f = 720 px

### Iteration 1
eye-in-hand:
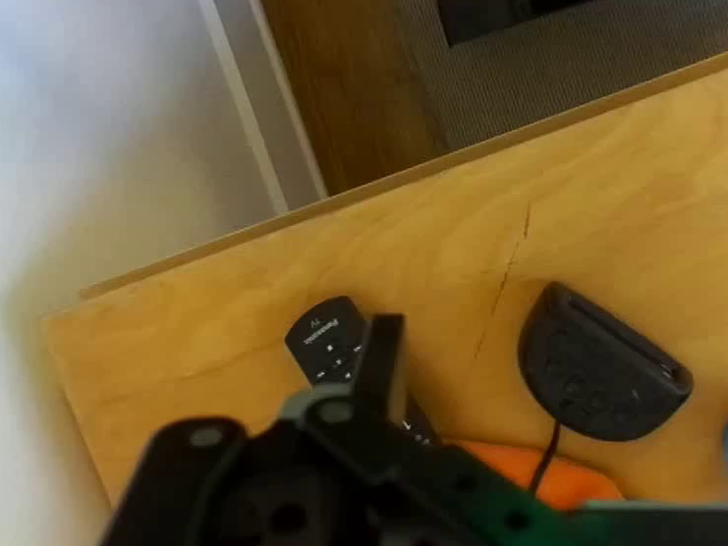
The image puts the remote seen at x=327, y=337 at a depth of 0.44 m.
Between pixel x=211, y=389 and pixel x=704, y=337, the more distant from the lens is pixel x=211, y=389.

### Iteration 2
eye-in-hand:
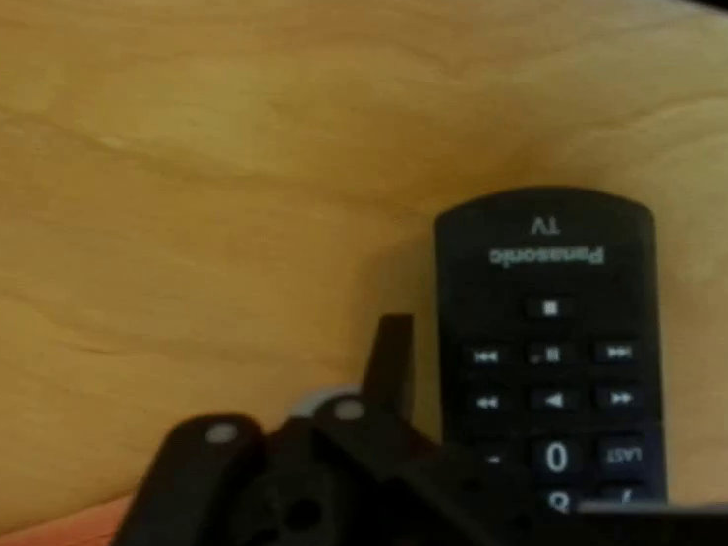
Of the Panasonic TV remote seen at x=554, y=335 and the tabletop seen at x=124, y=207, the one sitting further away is the tabletop.

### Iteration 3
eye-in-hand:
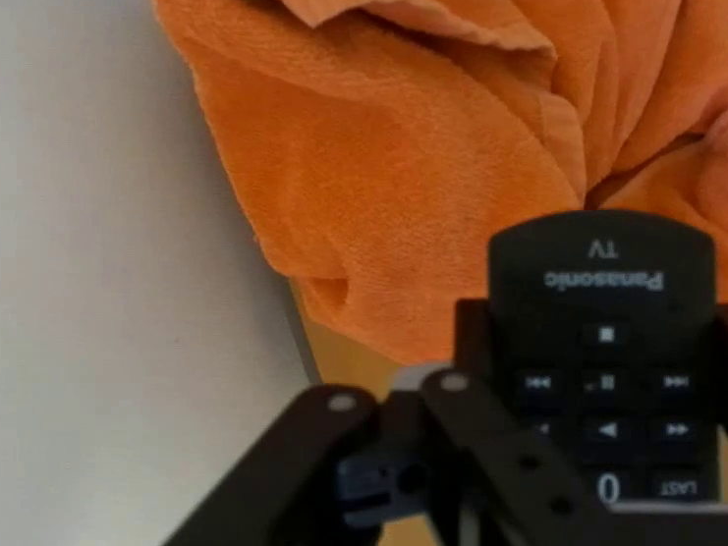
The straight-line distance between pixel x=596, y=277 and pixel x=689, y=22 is 0.20 m.
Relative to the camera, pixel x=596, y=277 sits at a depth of 0.14 m.
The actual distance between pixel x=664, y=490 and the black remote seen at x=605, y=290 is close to 0.04 m.

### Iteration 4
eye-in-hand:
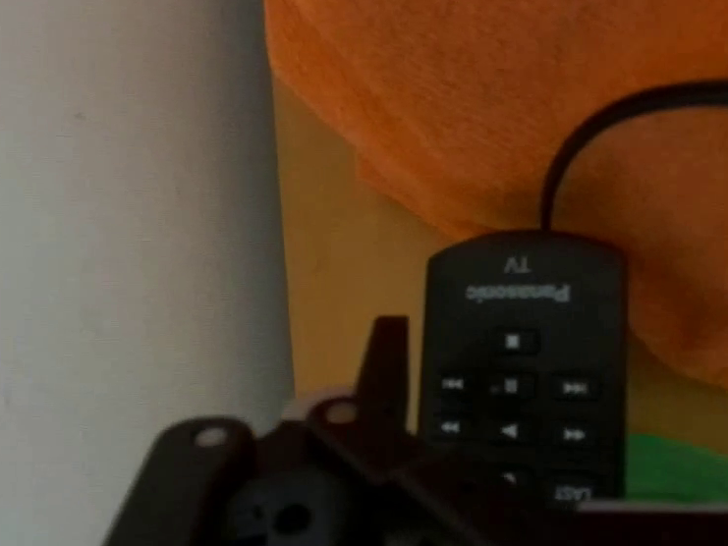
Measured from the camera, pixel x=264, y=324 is 0.30 m away.
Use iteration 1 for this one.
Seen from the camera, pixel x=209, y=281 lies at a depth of 0.49 m.
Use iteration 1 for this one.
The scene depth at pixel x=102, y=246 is 0.63 m.
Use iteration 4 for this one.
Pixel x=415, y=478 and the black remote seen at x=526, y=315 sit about 0.07 m from each other.
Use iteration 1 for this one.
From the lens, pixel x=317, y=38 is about 1.14 m away.
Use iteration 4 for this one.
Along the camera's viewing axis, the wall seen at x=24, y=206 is 0.24 m out.
